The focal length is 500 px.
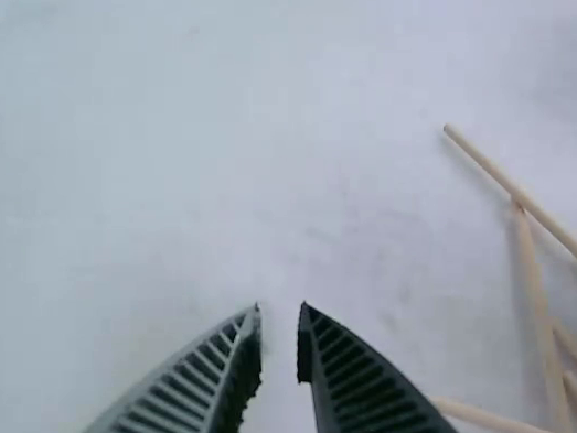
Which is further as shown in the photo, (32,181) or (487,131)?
(32,181)

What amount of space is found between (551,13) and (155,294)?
22.7cm

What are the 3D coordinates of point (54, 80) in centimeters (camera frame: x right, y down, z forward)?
(-14.8, -8.6, 31.6)

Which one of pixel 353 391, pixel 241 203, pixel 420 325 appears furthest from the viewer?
pixel 241 203

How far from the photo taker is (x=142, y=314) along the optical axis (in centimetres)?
21.6

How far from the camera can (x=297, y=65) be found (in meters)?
0.268

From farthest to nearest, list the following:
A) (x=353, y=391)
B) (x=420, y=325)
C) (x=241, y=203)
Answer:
(x=241, y=203) → (x=420, y=325) → (x=353, y=391)

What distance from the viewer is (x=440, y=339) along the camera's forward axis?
183 mm

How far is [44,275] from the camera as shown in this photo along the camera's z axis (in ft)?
0.793

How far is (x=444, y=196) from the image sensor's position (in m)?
0.211

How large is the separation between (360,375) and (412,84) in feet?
0.562

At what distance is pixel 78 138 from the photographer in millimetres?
283

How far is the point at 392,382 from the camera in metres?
0.106

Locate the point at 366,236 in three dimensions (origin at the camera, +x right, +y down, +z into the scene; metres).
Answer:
(0.033, 0.008, 0.210)

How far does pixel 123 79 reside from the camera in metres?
0.298

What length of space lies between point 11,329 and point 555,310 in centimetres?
23.0

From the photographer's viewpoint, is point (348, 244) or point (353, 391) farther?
point (348, 244)

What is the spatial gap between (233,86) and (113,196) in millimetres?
87

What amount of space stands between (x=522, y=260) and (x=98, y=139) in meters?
0.220

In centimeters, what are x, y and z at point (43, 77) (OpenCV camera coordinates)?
(-15.7, -8.9, 32.0)

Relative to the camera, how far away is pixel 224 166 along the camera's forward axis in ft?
0.807

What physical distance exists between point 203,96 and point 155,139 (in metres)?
0.035

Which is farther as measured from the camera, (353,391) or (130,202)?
(130,202)
